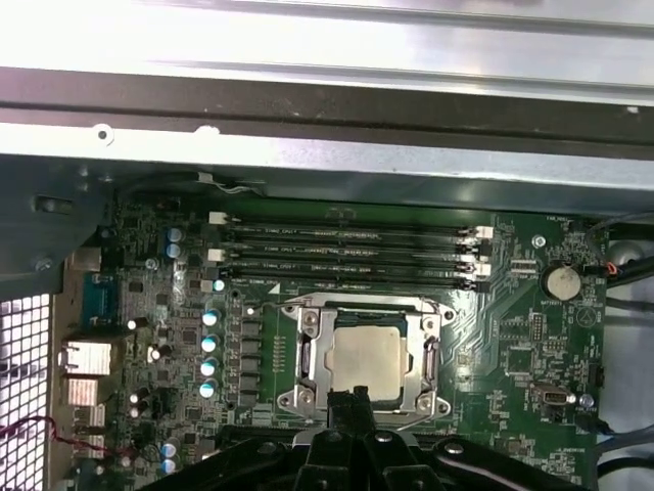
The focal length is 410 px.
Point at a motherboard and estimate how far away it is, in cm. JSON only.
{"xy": [232, 309], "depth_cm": 23.7}
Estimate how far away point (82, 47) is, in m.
0.256
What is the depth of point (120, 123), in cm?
8.8
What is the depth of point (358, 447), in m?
0.115
